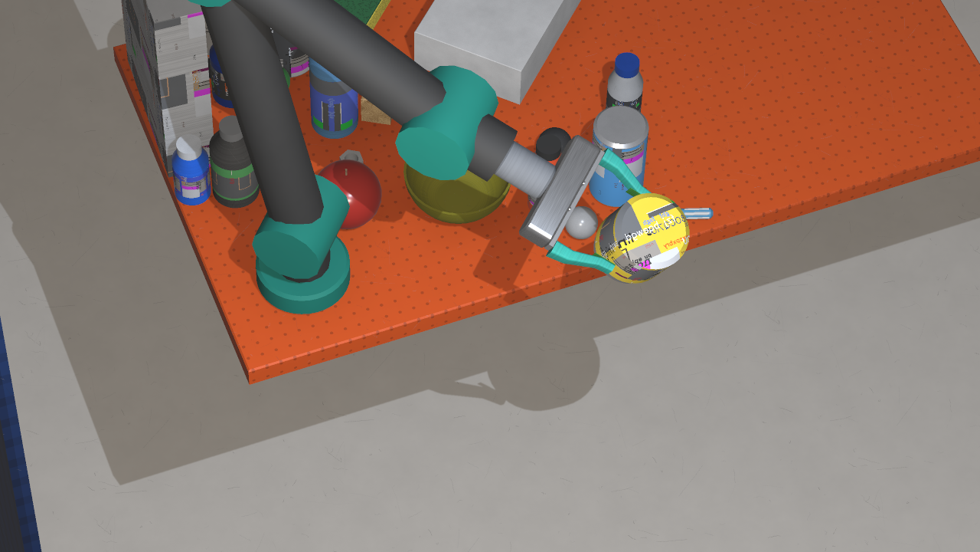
depth of the bottle at pixel [231, 166]
Answer in metres.
Answer:
Around 3.83 metres.
depth of the surface at [804, 287]
Answer in metres.
Answer:
Around 4.82 metres.
depth of the jar at pixel [642, 238]
Answer in metres.
Answer:
Around 3.48 metres.
depth of the can at pixel [627, 143]
Answer in metres.
Answer:
Around 3.81 metres.
depth of the surface at [662, 203]
Answer in metres.
Answer:
Around 3.50 metres.
depth of the surface at [940, 528]
Answer in metres.
Answer:
Around 4.58 metres.
The surface at [344, 184] closer than 2 metres to the lens?
Answer:
no
Distance of the surface at [633, 125] from the lens in metres?
Answer:
3.83 metres from the camera.
